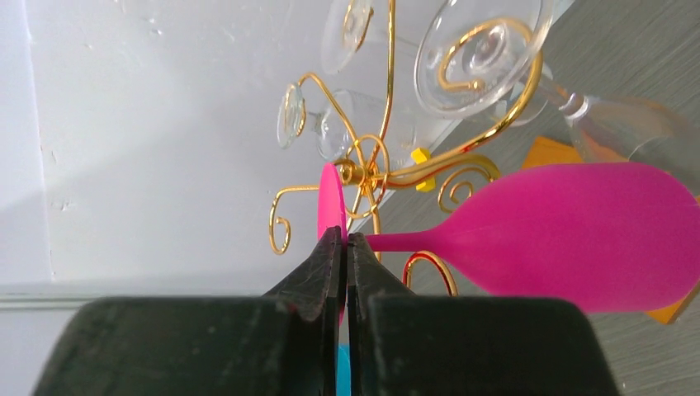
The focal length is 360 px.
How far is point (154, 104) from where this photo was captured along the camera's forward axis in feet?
1.615

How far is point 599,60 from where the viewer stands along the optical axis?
0.422 m

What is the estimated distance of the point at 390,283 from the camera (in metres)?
0.090

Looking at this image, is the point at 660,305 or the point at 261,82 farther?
the point at 261,82

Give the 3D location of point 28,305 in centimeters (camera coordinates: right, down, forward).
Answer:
(-73.0, 24.1, 79.8)

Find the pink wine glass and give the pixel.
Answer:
(579,236)

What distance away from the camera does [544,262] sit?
15.5cm

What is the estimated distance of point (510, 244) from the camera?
158 mm

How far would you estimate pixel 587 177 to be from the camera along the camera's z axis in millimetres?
168

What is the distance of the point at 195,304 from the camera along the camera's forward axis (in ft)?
0.113

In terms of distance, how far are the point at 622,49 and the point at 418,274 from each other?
1.414 feet

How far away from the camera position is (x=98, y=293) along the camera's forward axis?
858mm

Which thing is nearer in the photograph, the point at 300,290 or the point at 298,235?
the point at 300,290

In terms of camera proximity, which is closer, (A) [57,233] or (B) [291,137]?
(B) [291,137]

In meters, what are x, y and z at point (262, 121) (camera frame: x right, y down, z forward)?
(-0.138, -0.120, 0.553)

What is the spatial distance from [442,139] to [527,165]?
0.654ft

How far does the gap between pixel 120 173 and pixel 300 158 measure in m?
0.296

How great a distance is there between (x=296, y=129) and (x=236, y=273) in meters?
0.723
